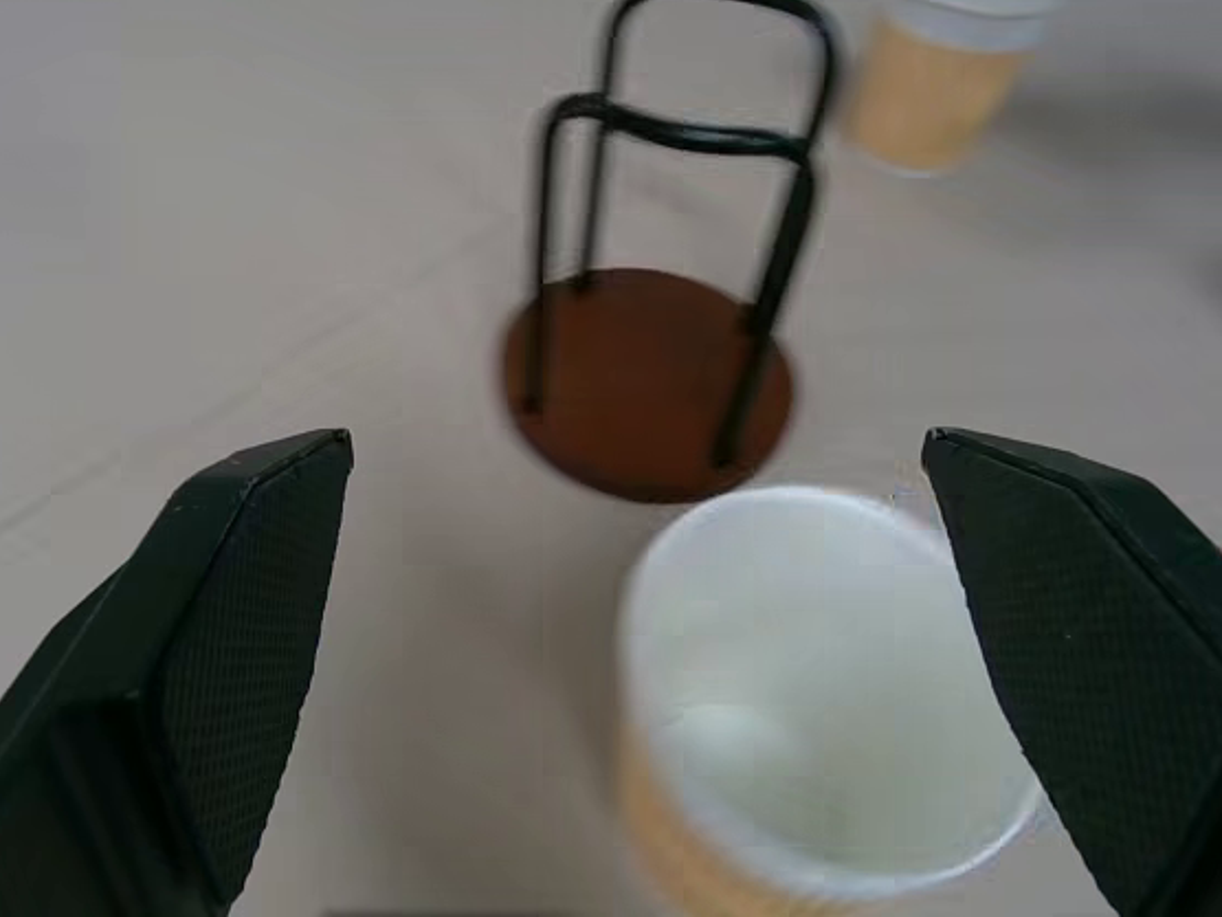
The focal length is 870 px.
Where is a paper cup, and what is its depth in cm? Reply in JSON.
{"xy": [965, 9], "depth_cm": 34.0}
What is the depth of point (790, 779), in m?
0.22
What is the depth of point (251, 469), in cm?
8.2
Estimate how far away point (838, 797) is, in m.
0.21
